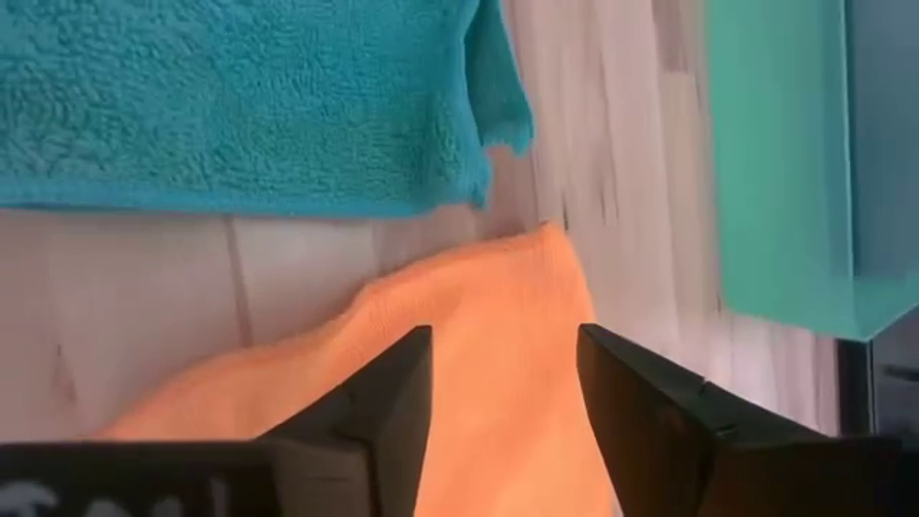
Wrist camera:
Q1. Relative to the gripper's current aim, how far over and up or down is the blue towel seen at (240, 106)? A rough figure will do. Reply in plain English.
A1. Roughly 7 cm left and 5 cm up.

Q2. Estimate the camera's range to the blue towel. A rough figure will do. Reply in plain English.
A2. Roughly 13 cm from the viewpoint.

